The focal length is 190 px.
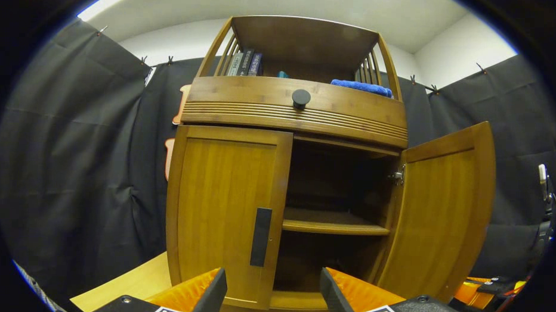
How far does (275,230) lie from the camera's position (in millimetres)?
376

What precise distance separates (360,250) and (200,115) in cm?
66.2

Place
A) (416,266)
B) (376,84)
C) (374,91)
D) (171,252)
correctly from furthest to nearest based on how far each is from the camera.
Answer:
(376,84) → (374,91) → (171,252) → (416,266)

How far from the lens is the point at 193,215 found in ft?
1.27

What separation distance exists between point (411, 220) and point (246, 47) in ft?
3.16

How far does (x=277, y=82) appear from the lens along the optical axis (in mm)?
438

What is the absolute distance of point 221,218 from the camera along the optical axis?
38.6 centimetres

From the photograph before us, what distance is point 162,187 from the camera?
3.162 feet

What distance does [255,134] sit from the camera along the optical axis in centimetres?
41.4

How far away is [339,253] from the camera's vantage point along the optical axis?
2.313ft

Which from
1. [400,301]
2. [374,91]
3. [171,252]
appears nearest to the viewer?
[400,301]

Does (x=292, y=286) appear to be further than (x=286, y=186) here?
Yes

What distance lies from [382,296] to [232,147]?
395 mm

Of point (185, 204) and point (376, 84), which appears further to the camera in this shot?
point (376, 84)

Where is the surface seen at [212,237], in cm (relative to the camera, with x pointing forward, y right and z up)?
(37.9, -15.2, -20.9)

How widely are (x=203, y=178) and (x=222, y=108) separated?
190 millimetres

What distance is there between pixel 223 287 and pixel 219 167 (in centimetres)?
31.7

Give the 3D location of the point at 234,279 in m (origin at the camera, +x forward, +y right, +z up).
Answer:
(0.365, -0.109, -0.339)

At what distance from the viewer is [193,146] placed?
412mm

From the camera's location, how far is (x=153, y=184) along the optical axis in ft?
3.17

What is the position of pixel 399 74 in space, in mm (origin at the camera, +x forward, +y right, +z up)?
(1013, 832, 677)
